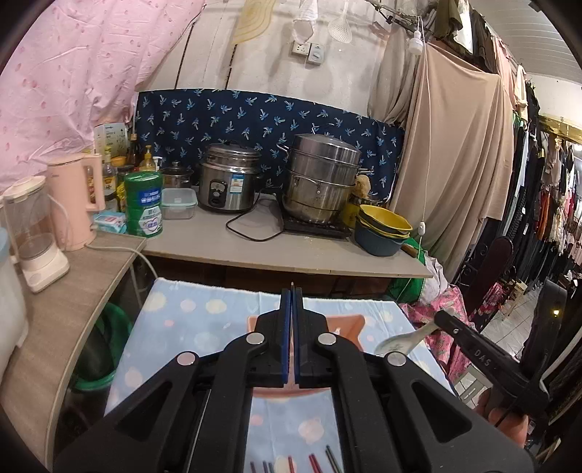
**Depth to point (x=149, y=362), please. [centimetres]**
28.1 centimetres

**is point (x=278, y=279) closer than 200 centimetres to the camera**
yes

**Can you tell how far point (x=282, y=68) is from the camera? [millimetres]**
932 millimetres

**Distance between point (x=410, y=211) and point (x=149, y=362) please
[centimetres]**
128.5 centimetres

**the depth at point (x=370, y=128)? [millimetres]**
1045 millimetres

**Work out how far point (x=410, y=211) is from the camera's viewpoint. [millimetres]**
1122 millimetres

